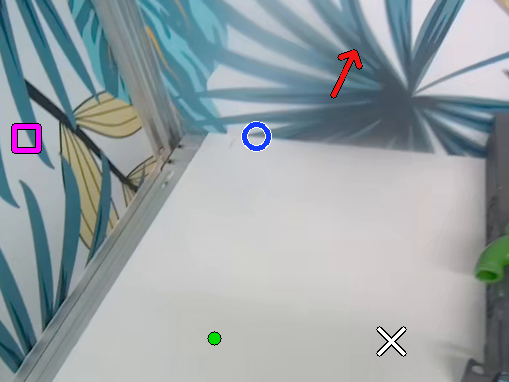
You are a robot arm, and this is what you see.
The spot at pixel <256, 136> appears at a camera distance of 55.7 cm.
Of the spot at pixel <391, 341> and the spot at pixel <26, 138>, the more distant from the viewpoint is the spot at pixel <26, 138>.
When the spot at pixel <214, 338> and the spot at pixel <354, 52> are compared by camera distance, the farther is the spot at pixel <354, 52>.
